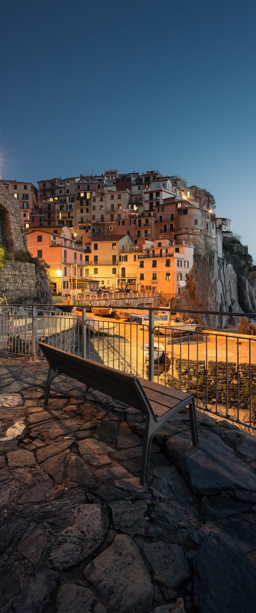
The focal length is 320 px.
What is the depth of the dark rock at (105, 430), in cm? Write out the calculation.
Edge pixels: (107, 421), (107, 442)
Actual span ≈ 25.4 cm
Span in pixels = 442 − 421 = 21 px
Distance from the camera = focal length × actual span / span in pixels = 320 × 25.4 / 21 = 387.0 cm
